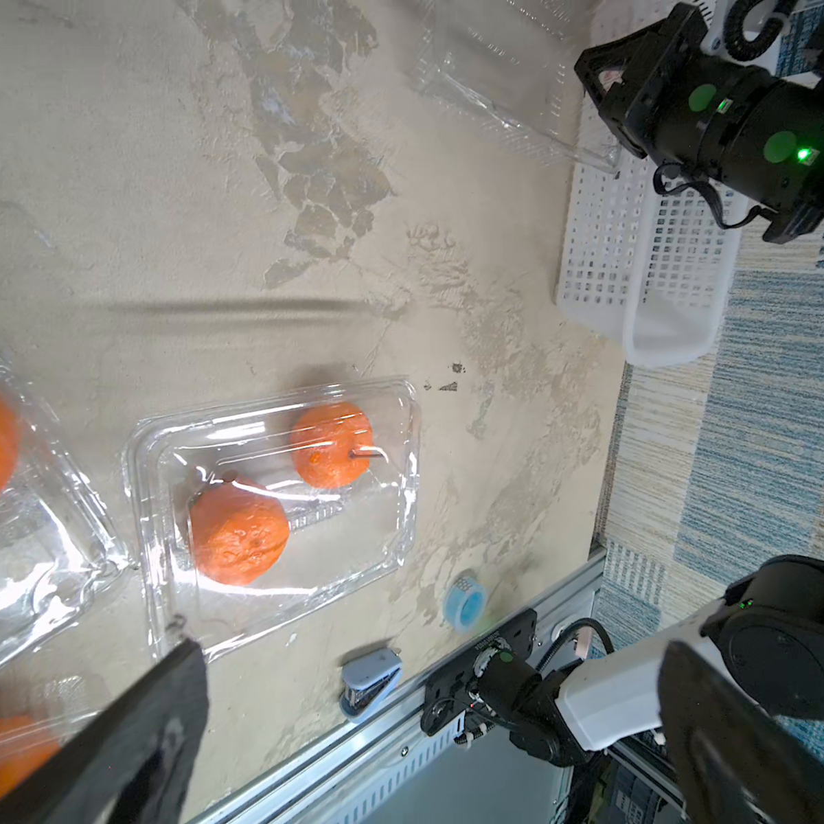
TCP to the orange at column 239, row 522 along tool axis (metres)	0.146
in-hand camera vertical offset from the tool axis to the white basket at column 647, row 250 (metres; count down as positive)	-0.016
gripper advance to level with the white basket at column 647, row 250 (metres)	0.350
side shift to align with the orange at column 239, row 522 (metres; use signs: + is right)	-0.113
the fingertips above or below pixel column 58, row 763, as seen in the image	above
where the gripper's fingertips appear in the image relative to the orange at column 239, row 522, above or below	below
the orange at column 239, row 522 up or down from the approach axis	down
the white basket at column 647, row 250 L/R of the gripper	right
